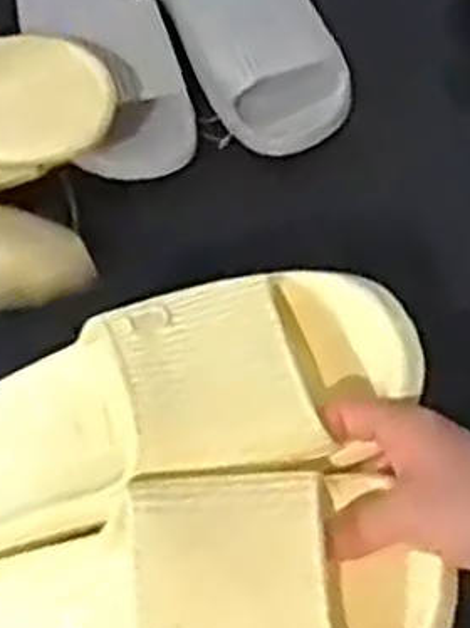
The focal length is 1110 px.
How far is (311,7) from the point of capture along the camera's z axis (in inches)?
33.08

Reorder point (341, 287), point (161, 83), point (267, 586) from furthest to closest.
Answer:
point (161, 83) → point (341, 287) → point (267, 586)

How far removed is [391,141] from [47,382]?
345mm

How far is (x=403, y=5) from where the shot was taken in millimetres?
852

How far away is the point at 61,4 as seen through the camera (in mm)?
820

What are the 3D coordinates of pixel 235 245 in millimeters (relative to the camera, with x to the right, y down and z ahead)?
(1, -49, 801)

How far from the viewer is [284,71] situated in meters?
0.797

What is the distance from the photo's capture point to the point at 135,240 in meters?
0.789

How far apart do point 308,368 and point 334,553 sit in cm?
9.5

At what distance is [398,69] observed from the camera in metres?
0.806

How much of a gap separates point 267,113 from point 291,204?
0.068 m

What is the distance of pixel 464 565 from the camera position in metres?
0.450

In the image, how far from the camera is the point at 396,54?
0.815m

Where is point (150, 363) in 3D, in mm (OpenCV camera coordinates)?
(-38, 22, 501)

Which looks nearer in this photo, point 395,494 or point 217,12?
point 395,494

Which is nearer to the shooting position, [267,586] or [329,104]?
[267,586]

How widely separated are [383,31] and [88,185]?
10.11 inches

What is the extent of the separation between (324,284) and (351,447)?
8.1 cm

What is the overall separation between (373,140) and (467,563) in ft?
1.382

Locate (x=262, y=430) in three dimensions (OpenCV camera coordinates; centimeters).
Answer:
(1.2, 4.9, 48.0)

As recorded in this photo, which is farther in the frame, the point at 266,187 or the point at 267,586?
the point at 266,187

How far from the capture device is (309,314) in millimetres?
537

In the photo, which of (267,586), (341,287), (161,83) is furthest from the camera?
(161,83)
